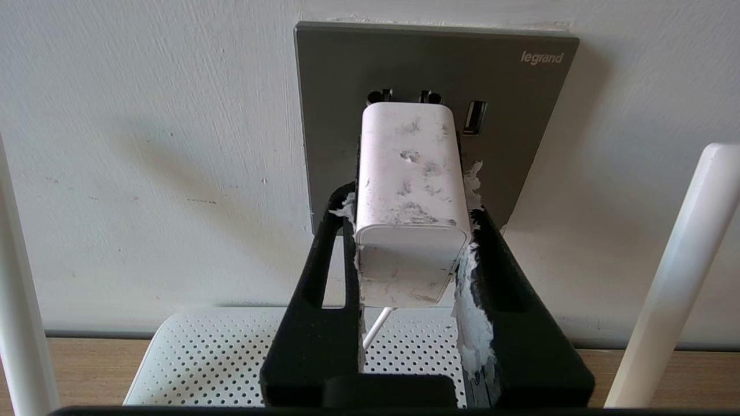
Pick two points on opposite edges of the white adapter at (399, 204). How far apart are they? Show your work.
Actual size: about 2.9 cm
Edges: (356, 203), (466, 206)
Size in pixels = sqrt((466 - 356)^2 + (206 - 203)^2) = 110 px
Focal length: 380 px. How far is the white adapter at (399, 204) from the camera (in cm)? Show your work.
Distance = focal length * actual size / size in pixels = 380 * 2.9 / 110 = 10.0 cm
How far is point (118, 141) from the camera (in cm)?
15.1
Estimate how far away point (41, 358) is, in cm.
14.5
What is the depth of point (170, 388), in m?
0.183
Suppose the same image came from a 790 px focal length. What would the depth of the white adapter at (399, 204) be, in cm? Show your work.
Distance = focal length * actual size / size in pixels = 790 * 2.9 / 110 = 20.8 cm
